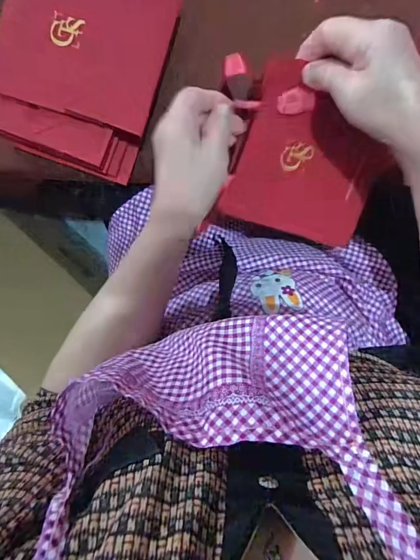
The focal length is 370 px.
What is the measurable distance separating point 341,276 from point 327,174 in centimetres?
11.4

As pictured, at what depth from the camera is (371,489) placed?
0.171m

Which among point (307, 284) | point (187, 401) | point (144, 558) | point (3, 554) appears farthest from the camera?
point (307, 284)

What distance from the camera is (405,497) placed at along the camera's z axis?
7.06 inches

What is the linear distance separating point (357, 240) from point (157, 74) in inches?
10.81

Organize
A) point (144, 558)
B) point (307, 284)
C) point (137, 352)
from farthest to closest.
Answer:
point (307, 284), point (137, 352), point (144, 558)

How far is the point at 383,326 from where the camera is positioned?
14.80 inches

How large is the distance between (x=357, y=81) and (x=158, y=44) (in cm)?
17.7

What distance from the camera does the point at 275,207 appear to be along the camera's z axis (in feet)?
1.166

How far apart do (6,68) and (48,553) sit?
0.361m

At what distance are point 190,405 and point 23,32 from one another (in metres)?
0.342

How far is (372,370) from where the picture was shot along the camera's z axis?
26.5 cm

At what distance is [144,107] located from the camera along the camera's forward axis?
32.2 cm

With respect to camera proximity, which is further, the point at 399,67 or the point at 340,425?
the point at 399,67

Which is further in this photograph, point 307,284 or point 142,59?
point 307,284

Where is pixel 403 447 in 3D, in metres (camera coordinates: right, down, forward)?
(0.105, 0.090, 0.205)

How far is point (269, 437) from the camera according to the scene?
0.189 meters

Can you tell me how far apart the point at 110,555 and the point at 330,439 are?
0.374 feet

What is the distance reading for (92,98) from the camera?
31.9 cm

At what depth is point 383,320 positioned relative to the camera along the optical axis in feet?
1.252

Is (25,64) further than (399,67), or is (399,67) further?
(25,64)

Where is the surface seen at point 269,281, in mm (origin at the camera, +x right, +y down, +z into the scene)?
(59, 0, 367)

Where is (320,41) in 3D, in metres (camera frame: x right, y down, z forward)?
(0.084, -0.181, 0.264)
